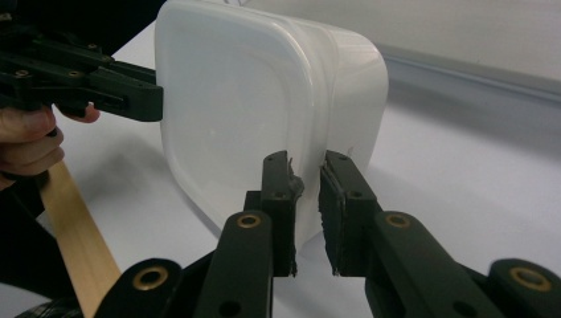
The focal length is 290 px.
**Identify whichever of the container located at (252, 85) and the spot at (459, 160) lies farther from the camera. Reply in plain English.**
Farther: the spot at (459, 160)

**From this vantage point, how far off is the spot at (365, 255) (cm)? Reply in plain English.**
Maybe 8 cm.

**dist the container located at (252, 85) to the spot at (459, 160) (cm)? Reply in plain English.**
My estimate is 13 cm.

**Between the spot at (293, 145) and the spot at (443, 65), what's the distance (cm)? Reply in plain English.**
I get 16 cm.

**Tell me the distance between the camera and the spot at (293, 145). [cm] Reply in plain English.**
Its depth is about 11 cm.

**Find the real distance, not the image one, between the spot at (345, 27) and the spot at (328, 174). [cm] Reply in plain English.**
My estimate is 21 cm.

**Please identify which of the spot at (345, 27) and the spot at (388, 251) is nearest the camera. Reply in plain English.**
It looks like the spot at (388, 251) is nearer.

